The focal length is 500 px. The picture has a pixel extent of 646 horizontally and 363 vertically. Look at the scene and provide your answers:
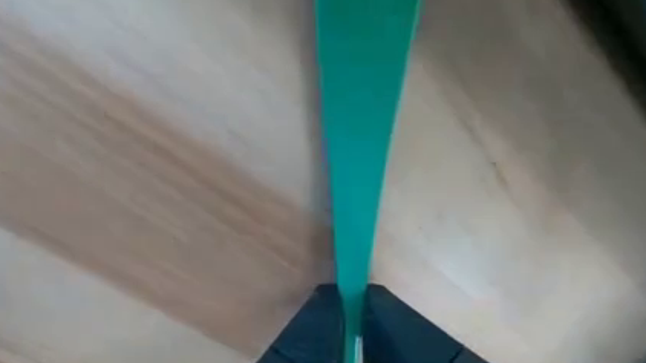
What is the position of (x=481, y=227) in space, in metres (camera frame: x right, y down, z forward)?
(0.031, 0.009, 0.099)

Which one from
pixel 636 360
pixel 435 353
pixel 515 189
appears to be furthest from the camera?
pixel 636 360

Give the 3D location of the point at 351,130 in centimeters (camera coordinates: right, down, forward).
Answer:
(0.5, -0.8, 8.5)

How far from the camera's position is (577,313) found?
0.373 feet

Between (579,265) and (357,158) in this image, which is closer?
(357,158)

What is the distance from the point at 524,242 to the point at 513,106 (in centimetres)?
3.0

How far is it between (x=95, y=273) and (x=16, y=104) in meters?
0.030

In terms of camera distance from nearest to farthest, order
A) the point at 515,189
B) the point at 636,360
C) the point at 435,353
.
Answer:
the point at 435,353 → the point at 515,189 → the point at 636,360

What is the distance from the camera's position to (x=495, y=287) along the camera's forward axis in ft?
0.346

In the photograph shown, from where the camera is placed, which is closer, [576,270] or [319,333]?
[319,333]

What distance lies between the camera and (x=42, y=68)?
7.1 cm

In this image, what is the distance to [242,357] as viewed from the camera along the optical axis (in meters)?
0.098

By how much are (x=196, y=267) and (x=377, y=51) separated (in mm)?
48

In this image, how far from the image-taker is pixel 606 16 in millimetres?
88

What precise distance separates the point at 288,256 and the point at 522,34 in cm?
5.6

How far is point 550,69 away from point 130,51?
0.229 ft

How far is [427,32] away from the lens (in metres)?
0.081

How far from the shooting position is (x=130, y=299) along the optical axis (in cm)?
8.8

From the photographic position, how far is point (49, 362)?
0.291 feet

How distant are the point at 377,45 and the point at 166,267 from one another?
0.171ft

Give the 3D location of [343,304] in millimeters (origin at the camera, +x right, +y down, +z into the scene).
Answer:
(4, 23, 94)

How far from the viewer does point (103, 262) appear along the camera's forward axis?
0.275 feet

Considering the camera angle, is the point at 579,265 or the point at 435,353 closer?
the point at 435,353
